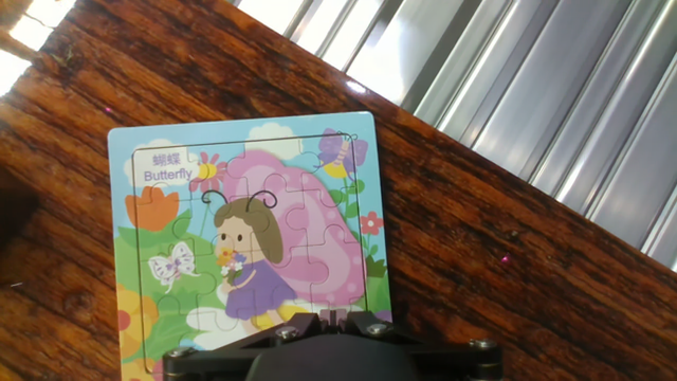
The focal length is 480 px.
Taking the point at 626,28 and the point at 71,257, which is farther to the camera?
the point at 626,28

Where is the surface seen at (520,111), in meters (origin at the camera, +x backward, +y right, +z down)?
(-0.285, 0.107, -0.044)

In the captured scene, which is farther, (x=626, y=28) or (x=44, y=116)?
(x=626, y=28)

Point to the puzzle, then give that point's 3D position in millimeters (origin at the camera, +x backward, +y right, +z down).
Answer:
(249, 233), at (-265, -52, 26)

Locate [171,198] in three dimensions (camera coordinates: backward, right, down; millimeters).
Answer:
(-265, -94, 7)

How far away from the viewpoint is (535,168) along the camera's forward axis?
11.14 inches

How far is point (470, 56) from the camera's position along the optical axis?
0.940 feet

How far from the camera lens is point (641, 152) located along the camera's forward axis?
287mm

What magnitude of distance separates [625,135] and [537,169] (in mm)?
58

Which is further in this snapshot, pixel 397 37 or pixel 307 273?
pixel 397 37

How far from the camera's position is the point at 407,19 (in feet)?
0.940

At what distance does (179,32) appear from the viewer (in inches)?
10.87

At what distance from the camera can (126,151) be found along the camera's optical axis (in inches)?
10.47

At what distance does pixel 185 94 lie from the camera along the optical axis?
0.899ft

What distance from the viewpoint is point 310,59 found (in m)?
0.279

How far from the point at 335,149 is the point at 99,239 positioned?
14.0 centimetres

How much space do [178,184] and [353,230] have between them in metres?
0.101

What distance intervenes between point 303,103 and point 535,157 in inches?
5.54
